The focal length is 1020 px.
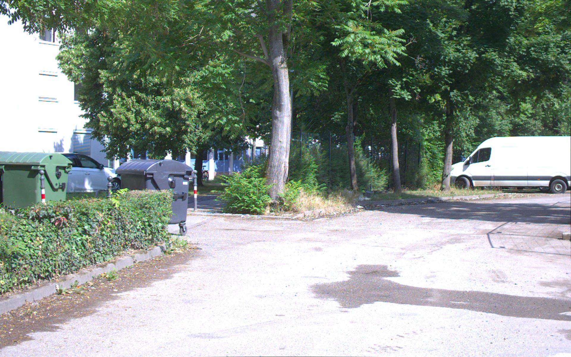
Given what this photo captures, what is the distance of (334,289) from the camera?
1315 cm

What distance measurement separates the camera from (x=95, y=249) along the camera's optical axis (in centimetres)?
1230

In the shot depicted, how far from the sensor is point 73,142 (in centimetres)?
5695

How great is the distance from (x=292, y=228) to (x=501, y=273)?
8.73m

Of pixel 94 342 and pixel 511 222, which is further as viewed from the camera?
pixel 511 222

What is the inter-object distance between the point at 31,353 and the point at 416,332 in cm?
381

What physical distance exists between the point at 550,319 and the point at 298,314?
9.22ft

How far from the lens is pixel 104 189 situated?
1292 inches

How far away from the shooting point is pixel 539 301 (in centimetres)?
1257

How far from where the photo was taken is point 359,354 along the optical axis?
8.67 metres

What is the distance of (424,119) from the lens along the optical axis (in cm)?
4033

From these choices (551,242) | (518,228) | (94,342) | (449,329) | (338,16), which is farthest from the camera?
(338,16)

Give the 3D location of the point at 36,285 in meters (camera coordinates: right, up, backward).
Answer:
(-2.51, -1.11, -10.33)

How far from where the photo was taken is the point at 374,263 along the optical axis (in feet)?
54.3

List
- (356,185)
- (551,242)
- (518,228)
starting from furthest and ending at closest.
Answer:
(356,185) > (518,228) > (551,242)

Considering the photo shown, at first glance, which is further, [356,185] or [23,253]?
[356,185]

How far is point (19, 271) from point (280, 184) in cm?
1545

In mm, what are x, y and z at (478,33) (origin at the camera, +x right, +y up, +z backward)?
(6702, 4837, -35022)

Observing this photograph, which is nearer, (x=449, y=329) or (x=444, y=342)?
(x=444, y=342)

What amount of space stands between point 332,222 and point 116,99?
1725 cm

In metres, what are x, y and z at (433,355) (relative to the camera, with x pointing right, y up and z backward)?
(1.30, -1.56, -8.83)

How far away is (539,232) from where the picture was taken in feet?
78.2

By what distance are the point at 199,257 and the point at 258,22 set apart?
12004 mm
